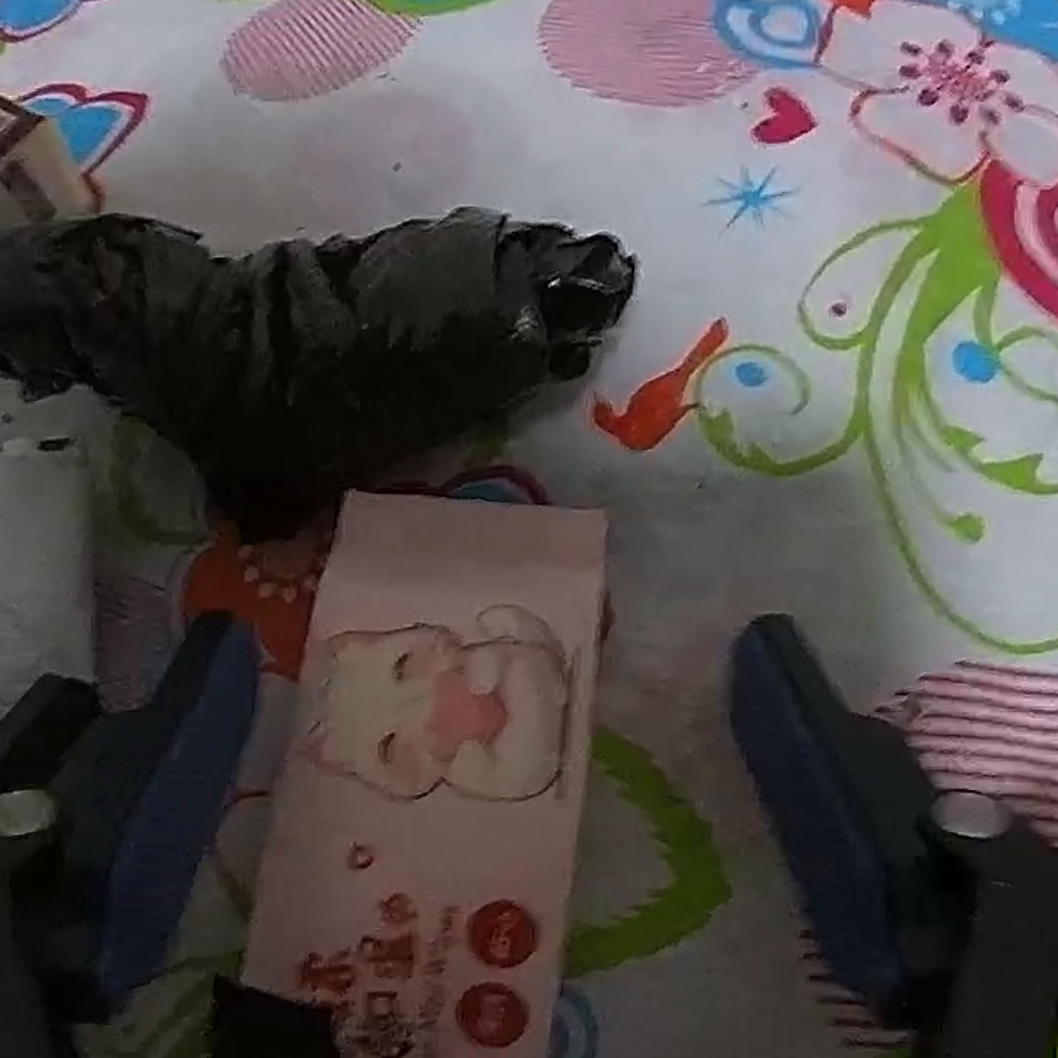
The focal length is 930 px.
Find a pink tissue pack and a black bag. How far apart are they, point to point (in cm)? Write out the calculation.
Pink tissue pack: pixel (428, 793), depth ~ 10.8 cm
Black bag: pixel (304, 367), depth ~ 12.9 cm
Difference in the image plane ~ 5.7 cm
Depth difference = 12.9 - 10.8 = 2.1 cm
Total distance = sqrt(difference in the image plane**2 + depth difference**2) = sqrt(5.7**2 + 2.1**2) = 6.1 cm
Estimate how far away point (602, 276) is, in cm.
13.7
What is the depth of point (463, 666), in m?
0.117
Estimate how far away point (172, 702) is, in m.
0.094
